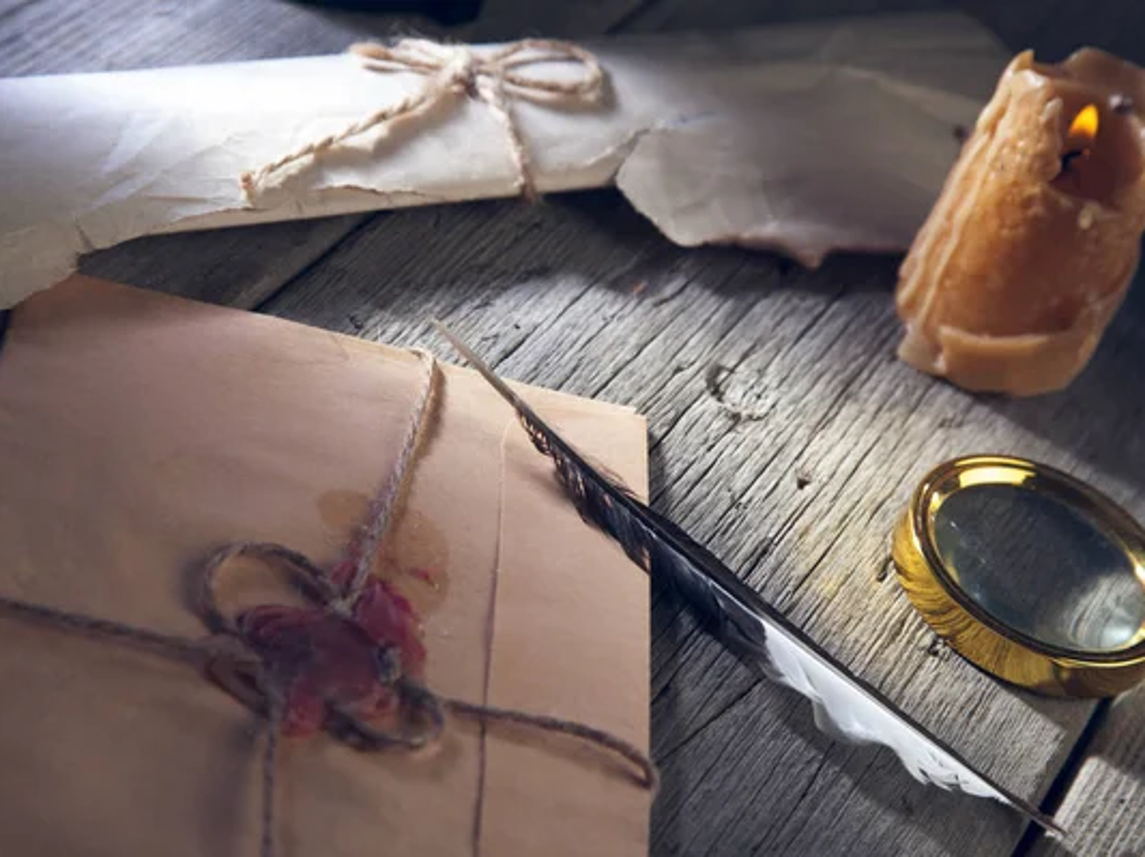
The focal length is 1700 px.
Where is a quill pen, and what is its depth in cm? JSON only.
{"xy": [748, 615], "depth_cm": 39.8}
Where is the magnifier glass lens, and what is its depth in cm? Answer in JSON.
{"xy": [1040, 568], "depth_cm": 43.6}
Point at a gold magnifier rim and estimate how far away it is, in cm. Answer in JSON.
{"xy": [995, 632], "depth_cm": 41.6}
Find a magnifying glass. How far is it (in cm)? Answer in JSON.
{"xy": [1049, 580], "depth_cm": 43.4}
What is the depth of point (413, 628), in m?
0.38
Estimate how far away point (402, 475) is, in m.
0.41
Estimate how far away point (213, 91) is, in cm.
47.5
